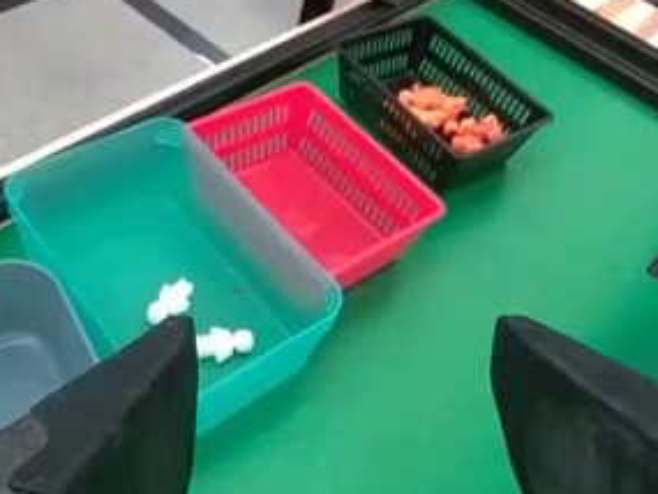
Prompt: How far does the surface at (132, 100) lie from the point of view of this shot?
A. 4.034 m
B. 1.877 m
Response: B

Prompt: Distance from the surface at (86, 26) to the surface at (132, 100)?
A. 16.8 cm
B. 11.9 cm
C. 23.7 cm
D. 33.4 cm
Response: D

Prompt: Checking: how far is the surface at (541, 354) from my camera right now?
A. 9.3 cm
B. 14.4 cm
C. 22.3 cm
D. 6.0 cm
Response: A

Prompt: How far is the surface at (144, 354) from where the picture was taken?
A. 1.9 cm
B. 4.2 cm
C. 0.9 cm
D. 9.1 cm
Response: D

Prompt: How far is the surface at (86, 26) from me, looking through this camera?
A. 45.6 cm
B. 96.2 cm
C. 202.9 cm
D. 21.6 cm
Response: C

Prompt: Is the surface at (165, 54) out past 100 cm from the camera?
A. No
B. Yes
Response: B

